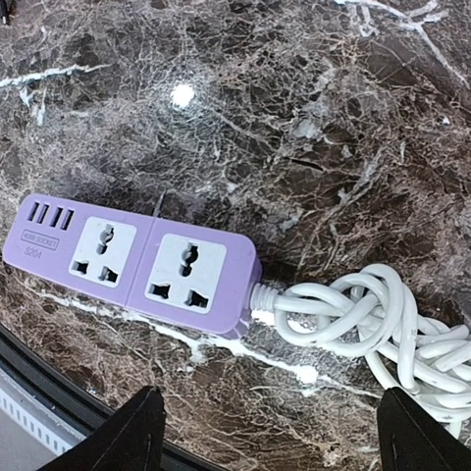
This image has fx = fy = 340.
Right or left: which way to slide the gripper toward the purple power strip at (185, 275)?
left

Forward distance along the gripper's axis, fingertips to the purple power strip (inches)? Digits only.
2.9

